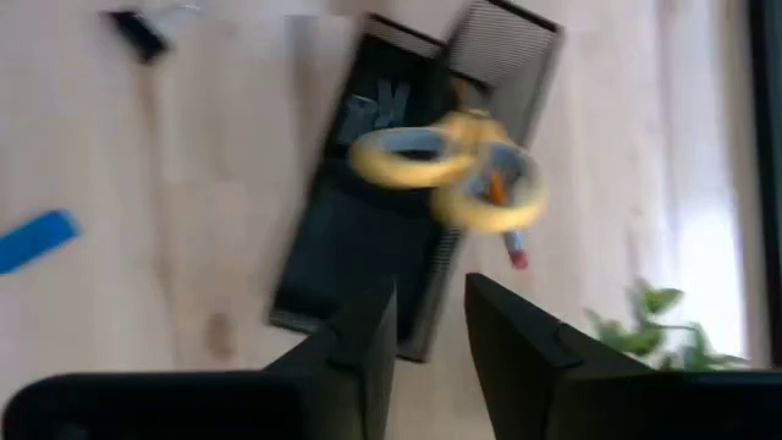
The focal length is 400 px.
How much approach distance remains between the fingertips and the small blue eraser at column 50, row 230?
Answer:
13.4 centimeters.
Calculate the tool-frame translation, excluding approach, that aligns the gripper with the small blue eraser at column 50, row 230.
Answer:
23.1 centimeters left and 3.7 centimeters down.
